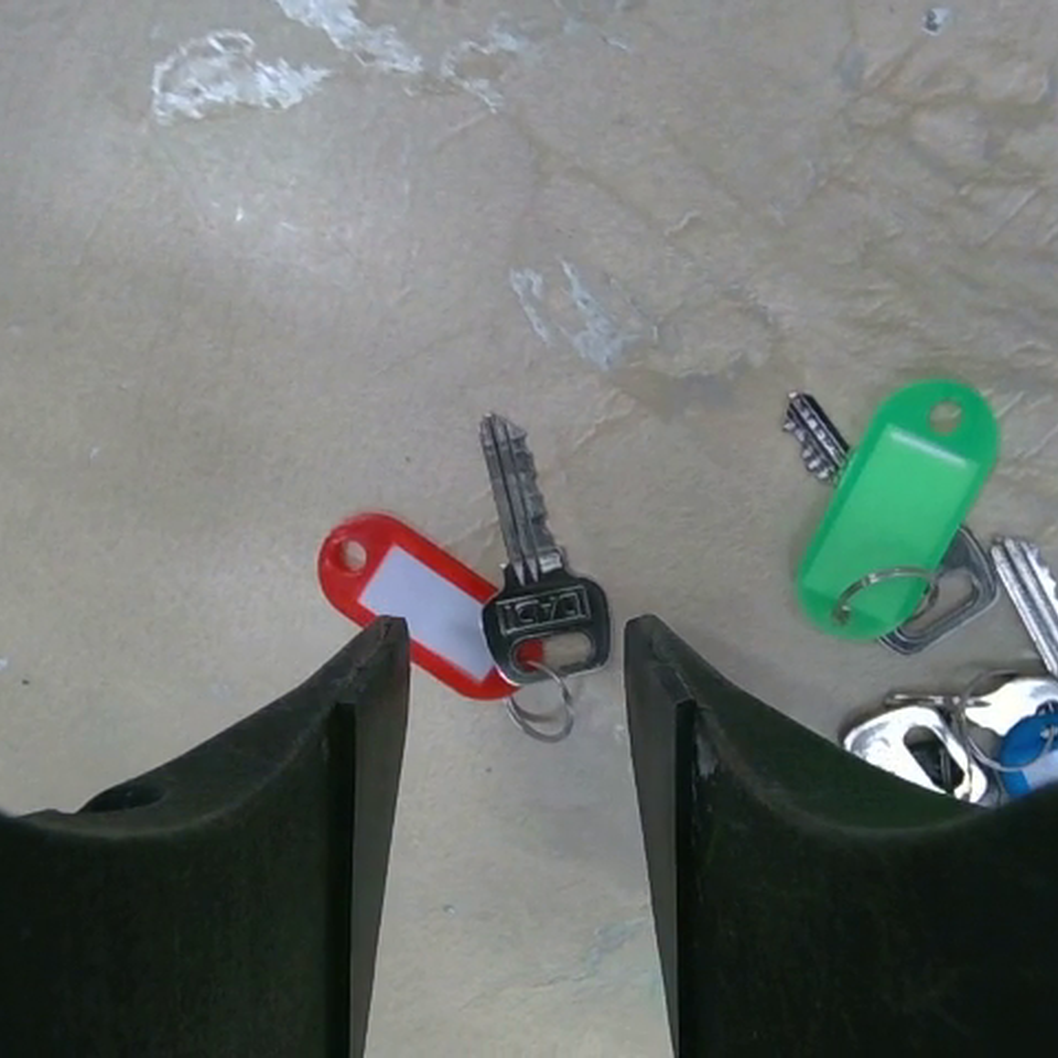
If the red tag at 402,600 were stacked directly on top of the green tag at 895,508, which way would the red tag at 402,600 have to shift sideways in the image: right or left?
1. right
2. left
1
On a slide of this picture viewed from its reverse side, which way from the green tag at 895,508 is the silver key at 523,530, left or right?
1. right
2. left
1
